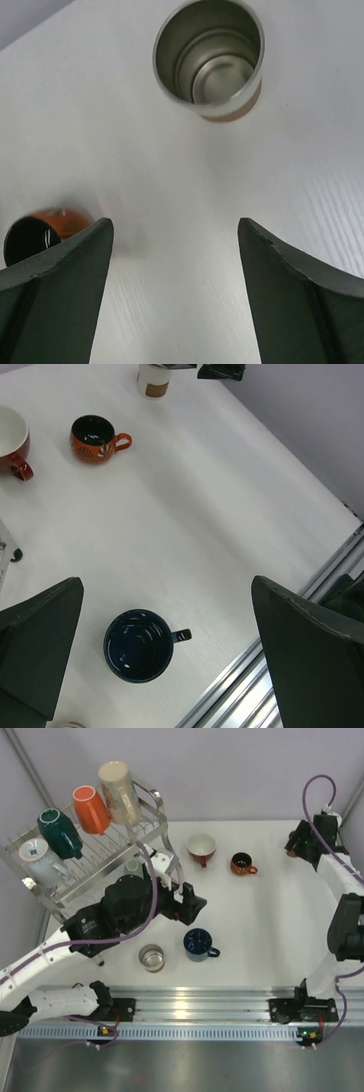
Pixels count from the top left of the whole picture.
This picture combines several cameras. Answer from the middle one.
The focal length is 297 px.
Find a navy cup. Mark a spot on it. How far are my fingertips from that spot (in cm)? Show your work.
Where the fingertips would meet: pixel (165, 584), depth ≈ 14.9 cm
Navy cup: pixel (139, 645), depth ≈ 43.0 cm
Ahead = object depth − fingertip depth = 43.0 − 14.9 = 28.1 cm
Right of the fingertips ≈ -3.7 cm
Down from the fingertips ≈ 12.4 cm
Straight-line distance = √(ahead² + right² + down²) = √(28.1² + (-3.7)² + 12.4²) = 30.9 cm
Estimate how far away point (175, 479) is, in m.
0.589
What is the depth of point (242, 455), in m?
0.657
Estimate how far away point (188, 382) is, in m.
0.711
